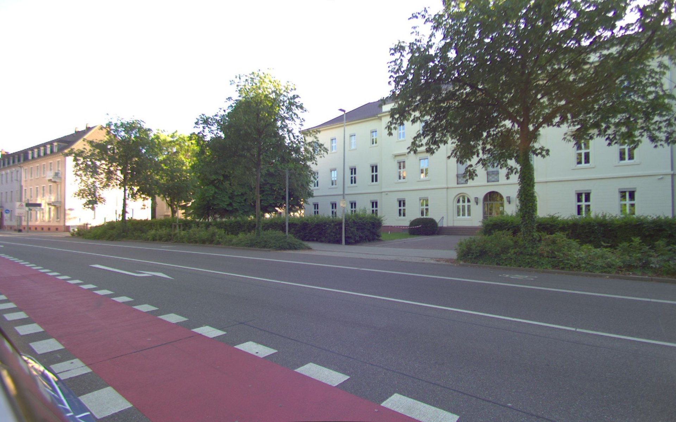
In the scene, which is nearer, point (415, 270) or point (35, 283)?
point (35, 283)

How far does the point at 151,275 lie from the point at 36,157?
221 ft

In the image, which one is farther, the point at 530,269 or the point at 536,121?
the point at 536,121

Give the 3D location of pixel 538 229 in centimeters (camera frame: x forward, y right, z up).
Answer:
(1156, 676, -63)

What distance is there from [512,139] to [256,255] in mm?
11558

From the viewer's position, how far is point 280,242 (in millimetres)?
18828

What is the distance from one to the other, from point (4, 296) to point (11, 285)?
1425mm

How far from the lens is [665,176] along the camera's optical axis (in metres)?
24.1

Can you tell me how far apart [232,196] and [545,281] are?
28.8m

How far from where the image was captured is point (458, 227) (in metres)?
33.7

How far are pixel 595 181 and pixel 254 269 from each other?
90.9 ft

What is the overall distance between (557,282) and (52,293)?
11263 mm

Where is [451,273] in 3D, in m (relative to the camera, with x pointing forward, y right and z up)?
(10.00, 3.37, -1.77)

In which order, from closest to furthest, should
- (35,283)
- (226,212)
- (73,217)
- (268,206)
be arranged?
(35,283) → (268,206) → (226,212) → (73,217)

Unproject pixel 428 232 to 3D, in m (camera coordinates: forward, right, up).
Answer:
(30.18, 8.25, -1.94)

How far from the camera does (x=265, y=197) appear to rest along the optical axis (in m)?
33.3

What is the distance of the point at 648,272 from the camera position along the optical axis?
31.5 ft

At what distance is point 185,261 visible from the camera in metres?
12.8

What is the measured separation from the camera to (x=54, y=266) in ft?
37.7

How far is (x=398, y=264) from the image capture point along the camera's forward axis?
12425 millimetres

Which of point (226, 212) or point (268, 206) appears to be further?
point (226, 212)

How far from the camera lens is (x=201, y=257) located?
579 inches

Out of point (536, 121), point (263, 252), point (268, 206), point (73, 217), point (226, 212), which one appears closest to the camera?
point (536, 121)
